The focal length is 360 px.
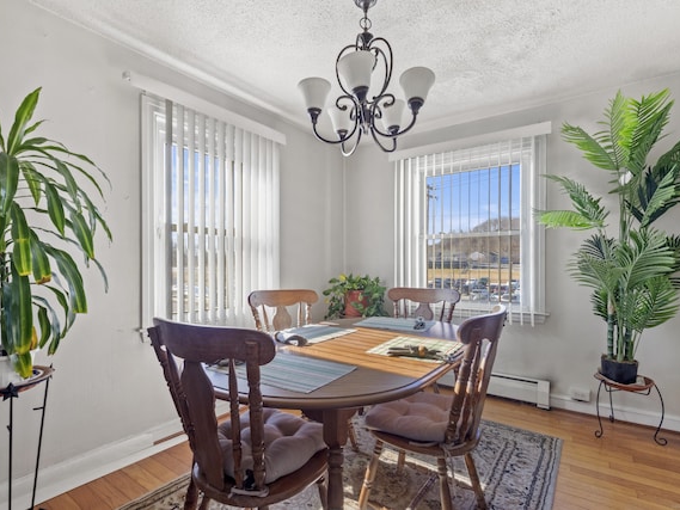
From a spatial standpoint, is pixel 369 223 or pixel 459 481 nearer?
pixel 459 481

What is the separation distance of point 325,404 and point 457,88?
253cm

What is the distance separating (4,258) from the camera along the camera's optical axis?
131cm

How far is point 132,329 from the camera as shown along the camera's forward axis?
83.5 inches

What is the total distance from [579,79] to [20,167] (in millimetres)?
3280

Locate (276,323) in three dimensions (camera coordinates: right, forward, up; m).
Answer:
(-0.41, 2.28, -0.43)

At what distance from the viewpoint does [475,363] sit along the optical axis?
1348 mm

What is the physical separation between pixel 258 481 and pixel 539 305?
259 centimetres

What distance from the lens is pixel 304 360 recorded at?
57.5 inches

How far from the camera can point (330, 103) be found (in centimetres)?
295

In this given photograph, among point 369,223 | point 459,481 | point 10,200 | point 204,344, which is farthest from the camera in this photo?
point 369,223

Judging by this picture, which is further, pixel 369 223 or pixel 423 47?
pixel 369 223

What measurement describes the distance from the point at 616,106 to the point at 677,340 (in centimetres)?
161

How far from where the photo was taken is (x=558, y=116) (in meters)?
2.87

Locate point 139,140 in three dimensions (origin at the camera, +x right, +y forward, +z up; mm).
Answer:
(-1225, 2156, 698)

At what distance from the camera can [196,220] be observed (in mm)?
2438

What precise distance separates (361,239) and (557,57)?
221 centimetres

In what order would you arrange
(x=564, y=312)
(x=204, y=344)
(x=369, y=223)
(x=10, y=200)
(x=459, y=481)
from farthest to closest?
1. (x=369, y=223)
2. (x=564, y=312)
3. (x=459, y=481)
4. (x=10, y=200)
5. (x=204, y=344)

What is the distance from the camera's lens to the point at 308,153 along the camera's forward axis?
353 centimetres

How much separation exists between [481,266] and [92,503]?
3.00 meters

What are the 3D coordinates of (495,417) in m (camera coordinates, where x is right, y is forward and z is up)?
(1.13, 2.66, -1.19)

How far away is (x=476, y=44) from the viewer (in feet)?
7.05

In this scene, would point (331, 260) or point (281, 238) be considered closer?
point (281, 238)
